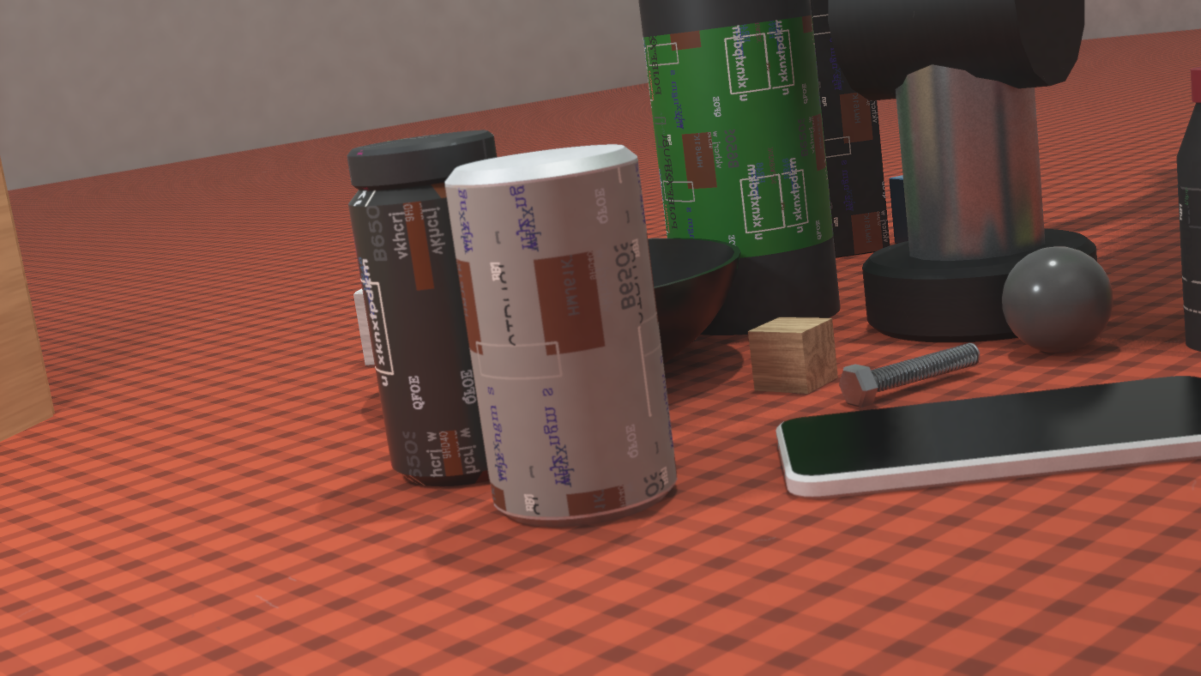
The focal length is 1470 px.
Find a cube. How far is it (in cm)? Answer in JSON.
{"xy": [793, 354], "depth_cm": 62.4}
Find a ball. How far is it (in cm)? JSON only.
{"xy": [1057, 299], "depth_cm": 61.2}
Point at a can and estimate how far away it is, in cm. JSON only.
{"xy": [564, 334], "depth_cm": 47.7}
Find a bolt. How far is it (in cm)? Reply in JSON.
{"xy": [902, 373], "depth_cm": 60.1}
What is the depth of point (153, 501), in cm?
59.2
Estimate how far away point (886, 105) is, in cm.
216.0
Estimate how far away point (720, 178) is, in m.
0.739
